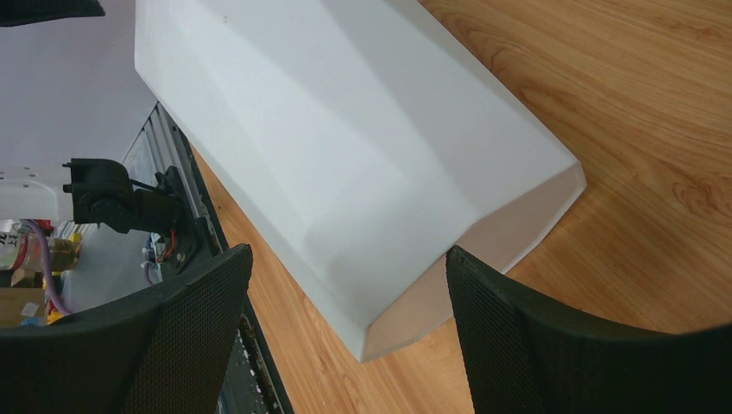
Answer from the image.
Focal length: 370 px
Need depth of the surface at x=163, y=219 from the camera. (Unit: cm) 55.5 cm
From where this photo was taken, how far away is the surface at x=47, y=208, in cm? 45.5 cm
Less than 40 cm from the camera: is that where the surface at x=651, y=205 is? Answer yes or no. yes
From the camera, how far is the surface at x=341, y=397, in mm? 333 mm
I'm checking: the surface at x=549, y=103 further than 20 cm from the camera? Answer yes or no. yes
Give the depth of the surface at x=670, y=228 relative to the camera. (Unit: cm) 22.0 cm
